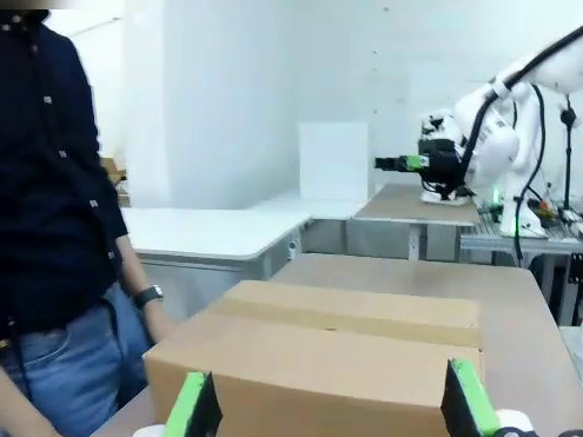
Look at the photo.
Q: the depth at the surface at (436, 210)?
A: 1966 millimetres
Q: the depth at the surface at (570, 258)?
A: 1554 millimetres
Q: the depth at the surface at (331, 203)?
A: 2187 millimetres
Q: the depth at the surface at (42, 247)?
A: 519 millimetres
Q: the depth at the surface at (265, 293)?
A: 587 millimetres
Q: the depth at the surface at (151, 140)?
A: 1935 millimetres
